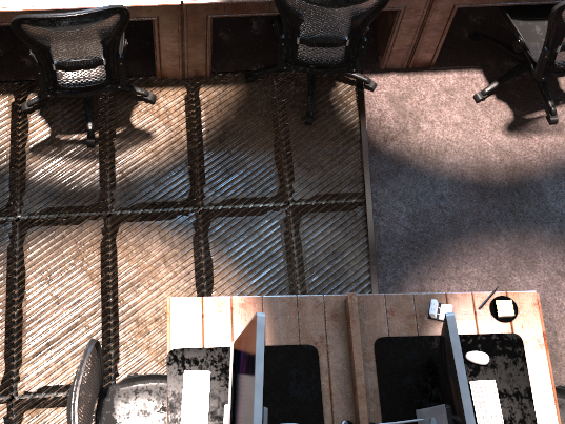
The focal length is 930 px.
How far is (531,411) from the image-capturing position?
4.21 metres

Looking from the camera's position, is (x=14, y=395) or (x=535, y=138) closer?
(x=14, y=395)

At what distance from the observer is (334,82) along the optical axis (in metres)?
5.73

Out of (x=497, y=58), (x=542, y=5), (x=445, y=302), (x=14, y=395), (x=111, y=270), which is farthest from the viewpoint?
(x=497, y=58)

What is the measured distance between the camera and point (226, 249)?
521cm

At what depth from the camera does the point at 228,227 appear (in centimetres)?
526

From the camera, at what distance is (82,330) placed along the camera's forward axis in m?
4.95

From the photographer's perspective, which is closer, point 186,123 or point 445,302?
point 445,302

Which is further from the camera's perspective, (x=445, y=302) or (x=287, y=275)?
(x=287, y=275)

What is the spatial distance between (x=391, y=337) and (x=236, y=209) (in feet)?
4.61

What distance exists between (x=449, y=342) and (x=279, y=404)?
84 centimetres

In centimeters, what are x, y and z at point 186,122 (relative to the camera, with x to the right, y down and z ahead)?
(-57, -53, 554)

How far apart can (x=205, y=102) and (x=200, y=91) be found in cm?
9

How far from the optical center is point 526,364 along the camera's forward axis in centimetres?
430

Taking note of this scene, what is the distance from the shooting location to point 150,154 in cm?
542

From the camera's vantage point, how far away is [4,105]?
216 inches

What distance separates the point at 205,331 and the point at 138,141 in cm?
163

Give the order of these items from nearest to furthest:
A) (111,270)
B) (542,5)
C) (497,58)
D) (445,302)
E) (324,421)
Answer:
(324,421) → (445,302) → (111,270) → (542,5) → (497,58)

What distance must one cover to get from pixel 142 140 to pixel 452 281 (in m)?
1.95

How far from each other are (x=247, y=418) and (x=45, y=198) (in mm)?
2218

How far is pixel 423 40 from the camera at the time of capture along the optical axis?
556 centimetres

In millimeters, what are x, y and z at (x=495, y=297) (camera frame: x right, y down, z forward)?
(989, 399, 4428)

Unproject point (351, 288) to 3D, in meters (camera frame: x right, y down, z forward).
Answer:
(0.38, 0.42, 5.18)
